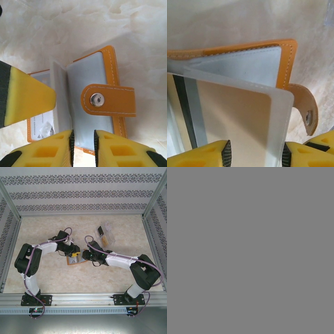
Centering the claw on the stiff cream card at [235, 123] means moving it 0.011 meters to the left and 0.012 meters up.
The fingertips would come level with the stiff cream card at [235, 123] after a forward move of 0.006 meters.
